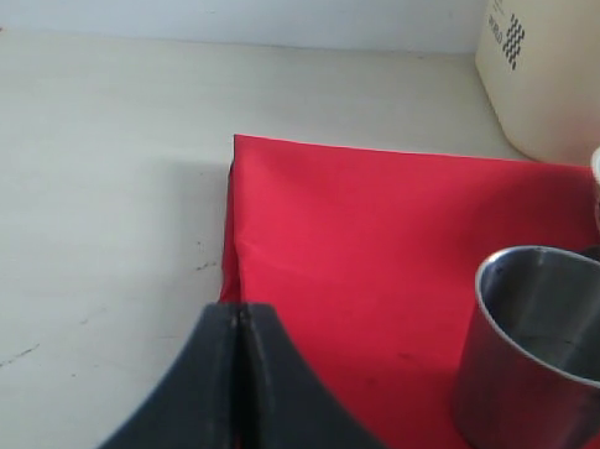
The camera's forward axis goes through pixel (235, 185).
<question>Give the coordinates of the cup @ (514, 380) relative to where the fingertips meet when the gripper is closed, in cm, camera axes x right, y down, z forward.</question>
<answer>(10.8, 4.5, 12.3)</answer>
